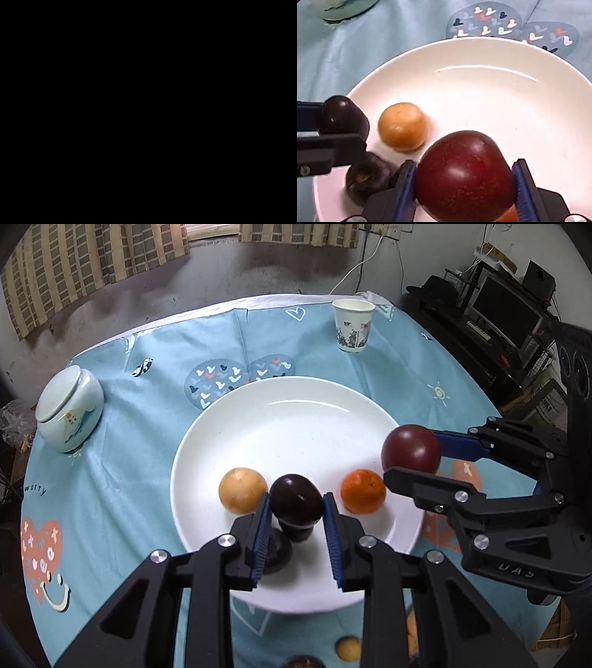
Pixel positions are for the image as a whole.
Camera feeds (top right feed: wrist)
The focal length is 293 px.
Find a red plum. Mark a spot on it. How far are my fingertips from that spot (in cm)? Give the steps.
Where the fingertips would meet: pixel (469, 174), depth ~ 12.9 cm
Red plum: pixel (464, 185), depth ~ 9.9 cm
Ahead = object depth - fingertip depth = 9.9 - 12.9 = -3.0 cm
Right of the fingertips ~ -0.2 cm
Down from the fingertips ~ -0.4 cm
Distance = sqrt(ahead**2 + right**2 + down**2) = sqrt((-3.0)**2 + (-0.2)**2 + (-0.4)**2) = 3.0 cm
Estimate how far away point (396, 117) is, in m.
0.244
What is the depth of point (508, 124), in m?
0.261
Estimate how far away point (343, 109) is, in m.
0.147
